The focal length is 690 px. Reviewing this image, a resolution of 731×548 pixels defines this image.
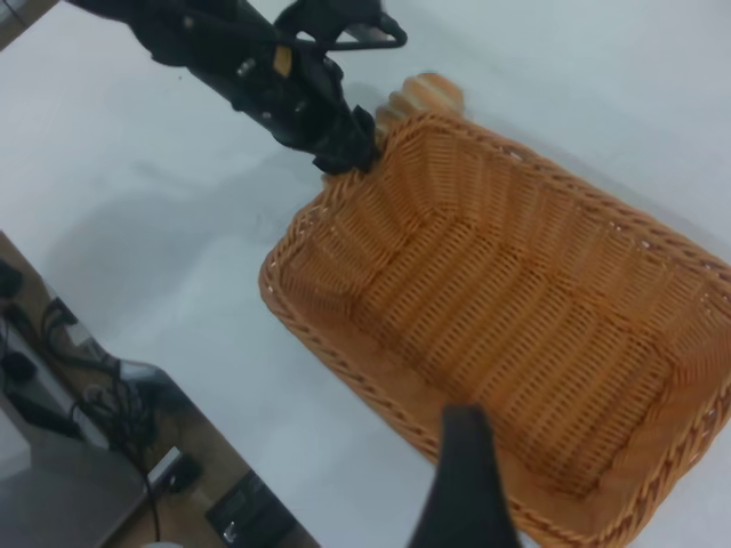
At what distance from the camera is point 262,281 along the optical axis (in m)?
0.47

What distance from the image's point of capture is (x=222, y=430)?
1.782 ft

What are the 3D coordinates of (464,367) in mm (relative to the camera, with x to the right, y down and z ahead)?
(77, 65, 511)

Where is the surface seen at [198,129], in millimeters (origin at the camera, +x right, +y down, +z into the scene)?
(-154, -143, 666)

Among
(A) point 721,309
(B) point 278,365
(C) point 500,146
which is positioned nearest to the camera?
(A) point 721,309

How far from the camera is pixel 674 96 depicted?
22.34 inches

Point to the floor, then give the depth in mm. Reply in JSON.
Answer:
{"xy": [71, 384], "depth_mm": 1408}

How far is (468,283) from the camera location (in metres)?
0.54

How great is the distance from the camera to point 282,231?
1.973 feet

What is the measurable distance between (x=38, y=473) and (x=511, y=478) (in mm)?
806

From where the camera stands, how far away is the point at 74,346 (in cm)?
144.1

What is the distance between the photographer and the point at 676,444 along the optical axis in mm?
389

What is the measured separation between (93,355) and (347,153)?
3.667ft

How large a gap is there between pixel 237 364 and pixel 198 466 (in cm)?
82.0

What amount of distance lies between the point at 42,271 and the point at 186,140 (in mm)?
179

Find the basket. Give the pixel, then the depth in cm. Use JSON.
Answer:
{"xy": [344, 330], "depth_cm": 50.5}

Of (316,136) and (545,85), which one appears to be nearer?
(316,136)

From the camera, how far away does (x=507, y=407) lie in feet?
1.62

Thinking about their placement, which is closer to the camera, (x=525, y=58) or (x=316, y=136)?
(x=316, y=136)
